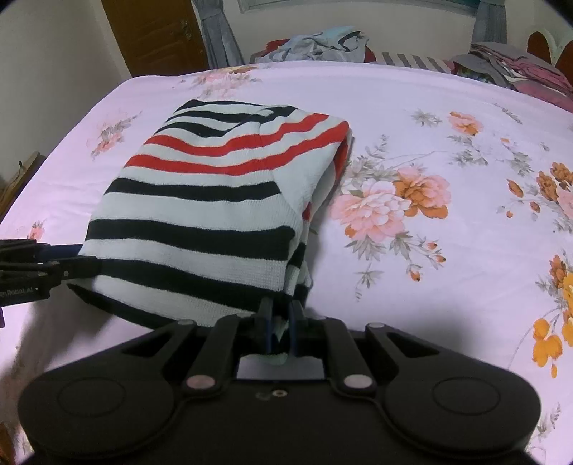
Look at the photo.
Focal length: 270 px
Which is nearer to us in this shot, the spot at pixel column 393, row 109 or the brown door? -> spot at pixel column 393, row 109
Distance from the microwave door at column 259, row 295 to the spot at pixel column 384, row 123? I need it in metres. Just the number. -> Not in this picture.
